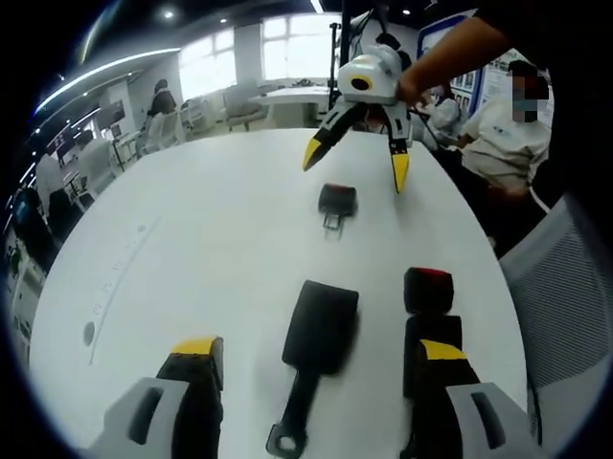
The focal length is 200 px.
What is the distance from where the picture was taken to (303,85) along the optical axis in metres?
2.308

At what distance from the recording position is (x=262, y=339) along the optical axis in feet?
0.538

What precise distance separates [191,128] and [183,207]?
14.417 ft

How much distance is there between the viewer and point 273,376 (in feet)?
0.468

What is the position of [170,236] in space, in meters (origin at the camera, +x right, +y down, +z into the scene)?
(-0.214, -0.017, 0.250)

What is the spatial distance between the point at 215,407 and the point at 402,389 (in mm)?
148

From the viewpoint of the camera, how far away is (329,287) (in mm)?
172

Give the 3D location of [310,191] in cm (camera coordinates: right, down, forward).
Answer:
(-0.6, -8.9, 31.5)

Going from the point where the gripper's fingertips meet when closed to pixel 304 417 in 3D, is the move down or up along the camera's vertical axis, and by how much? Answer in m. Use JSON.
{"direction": "down", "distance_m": 0.072}

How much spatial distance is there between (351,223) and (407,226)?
0.082m

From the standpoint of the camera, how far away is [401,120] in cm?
21.3

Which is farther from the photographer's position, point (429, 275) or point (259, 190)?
point (259, 190)

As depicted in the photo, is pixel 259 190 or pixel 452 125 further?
pixel 452 125

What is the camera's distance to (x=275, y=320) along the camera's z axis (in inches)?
6.97

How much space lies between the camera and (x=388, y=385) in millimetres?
135

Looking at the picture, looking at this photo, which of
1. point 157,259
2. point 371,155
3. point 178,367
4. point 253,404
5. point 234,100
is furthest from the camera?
point 234,100

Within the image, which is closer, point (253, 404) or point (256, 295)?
point (253, 404)

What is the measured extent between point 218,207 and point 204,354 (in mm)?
258

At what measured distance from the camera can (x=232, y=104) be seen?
100.48 inches

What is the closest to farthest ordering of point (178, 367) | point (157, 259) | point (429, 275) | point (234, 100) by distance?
point (178, 367) < point (429, 275) < point (157, 259) < point (234, 100)

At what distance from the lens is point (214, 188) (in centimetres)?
33.0

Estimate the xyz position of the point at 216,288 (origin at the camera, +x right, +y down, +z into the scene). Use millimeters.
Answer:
(-104, 43, 198)

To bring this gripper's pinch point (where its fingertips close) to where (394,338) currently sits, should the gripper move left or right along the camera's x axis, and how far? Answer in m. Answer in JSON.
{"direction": "right", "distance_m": 0.069}

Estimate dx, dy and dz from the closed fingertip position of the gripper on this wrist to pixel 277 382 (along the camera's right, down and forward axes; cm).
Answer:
(-3.4, 5.2, 2.4)

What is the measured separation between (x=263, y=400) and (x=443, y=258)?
0.836 ft

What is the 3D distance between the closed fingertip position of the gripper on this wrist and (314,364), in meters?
0.033

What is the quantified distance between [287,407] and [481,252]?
0.315m
